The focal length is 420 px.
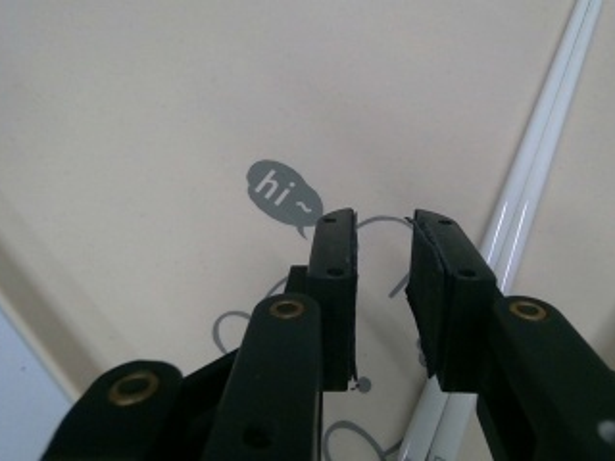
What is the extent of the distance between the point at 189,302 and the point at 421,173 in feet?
0.294

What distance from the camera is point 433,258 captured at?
0.082 meters

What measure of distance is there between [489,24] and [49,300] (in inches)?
7.54

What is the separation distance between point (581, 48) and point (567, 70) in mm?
13

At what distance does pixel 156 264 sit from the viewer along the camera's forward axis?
14.4cm

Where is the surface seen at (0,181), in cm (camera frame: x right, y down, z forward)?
(-10.9, -1.8, 16.0)

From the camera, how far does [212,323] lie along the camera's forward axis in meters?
0.135

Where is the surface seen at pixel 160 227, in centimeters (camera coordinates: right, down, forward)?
(-5.0, -0.1, 14.8)

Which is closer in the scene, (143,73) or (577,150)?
(577,150)

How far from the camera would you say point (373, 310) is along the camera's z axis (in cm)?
13.1

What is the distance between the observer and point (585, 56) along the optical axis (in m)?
0.154

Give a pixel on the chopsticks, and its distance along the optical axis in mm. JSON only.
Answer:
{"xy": [556, 106], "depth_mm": 148}

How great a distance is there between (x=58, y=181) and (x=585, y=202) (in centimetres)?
18.6

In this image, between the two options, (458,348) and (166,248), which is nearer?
(458,348)

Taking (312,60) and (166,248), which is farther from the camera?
(312,60)

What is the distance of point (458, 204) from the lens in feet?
0.458

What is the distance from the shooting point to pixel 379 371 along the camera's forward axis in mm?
125

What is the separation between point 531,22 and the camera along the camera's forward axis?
0.162m
